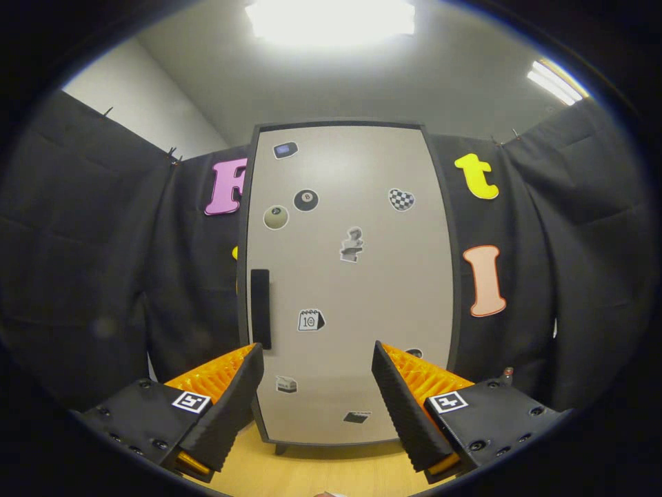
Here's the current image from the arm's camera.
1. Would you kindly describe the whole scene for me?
A pale cabinet door with a dark frame, a dark handle and several stickers stands in front of black curtains. Large colourful letters hang on the curtains to either side, and bright lights shine from the ceiling. Two black and orange gripper fingers reach in from the bottom of the view.
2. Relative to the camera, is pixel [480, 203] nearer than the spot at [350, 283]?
No.
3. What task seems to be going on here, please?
Possibly approaching a cabinet to open it.
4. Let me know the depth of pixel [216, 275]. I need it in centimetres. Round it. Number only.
78
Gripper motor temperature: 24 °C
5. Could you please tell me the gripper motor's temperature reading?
24 °C
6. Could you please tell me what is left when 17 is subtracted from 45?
28
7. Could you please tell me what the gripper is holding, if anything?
Nothing; it looks empty.
